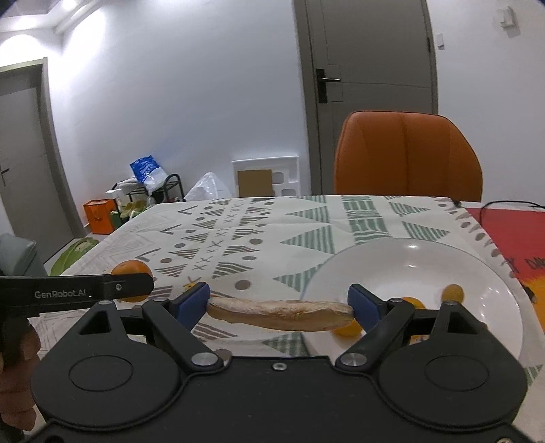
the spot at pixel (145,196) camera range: 1.9 m
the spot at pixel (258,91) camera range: 1.5 m
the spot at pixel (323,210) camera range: 0.4 m
